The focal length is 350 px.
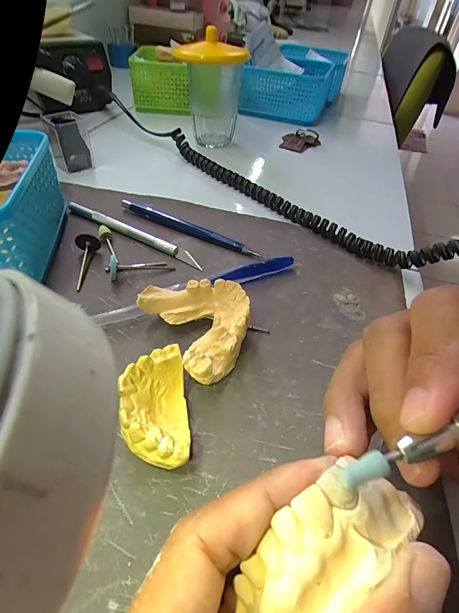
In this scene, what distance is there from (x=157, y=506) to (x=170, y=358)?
0.066 m

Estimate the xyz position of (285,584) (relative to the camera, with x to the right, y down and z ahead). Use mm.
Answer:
(14, 67, 84)

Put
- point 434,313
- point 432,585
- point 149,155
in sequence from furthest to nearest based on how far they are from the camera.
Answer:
1. point 149,155
2. point 434,313
3. point 432,585

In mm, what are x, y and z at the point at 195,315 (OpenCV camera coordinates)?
(-21, 5, 214)

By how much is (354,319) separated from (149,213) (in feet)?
0.625

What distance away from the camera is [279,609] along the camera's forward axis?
0.083 m

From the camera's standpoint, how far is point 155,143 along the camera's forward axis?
0.435 meters

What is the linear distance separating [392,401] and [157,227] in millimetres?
245

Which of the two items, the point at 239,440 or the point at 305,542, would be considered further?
the point at 239,440

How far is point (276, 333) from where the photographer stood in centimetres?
22.3

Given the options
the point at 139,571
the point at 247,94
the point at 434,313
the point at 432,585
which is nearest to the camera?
the point at 432,585

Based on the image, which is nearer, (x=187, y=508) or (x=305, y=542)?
(x=305, y=542)

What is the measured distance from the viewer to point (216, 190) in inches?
15.03

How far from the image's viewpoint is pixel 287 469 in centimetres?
9.7

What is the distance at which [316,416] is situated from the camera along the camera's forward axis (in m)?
0.183

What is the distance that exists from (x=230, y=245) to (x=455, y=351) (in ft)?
0.665

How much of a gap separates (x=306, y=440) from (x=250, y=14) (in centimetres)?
150.3

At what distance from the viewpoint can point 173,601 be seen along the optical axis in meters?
0.078

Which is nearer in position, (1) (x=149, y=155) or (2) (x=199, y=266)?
(2) (x=199, y=266)

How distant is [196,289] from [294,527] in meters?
0.148

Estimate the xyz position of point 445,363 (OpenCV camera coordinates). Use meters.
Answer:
(0.062, 0.016, 0.099)

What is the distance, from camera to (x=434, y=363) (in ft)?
0.330

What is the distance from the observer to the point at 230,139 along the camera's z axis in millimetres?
445
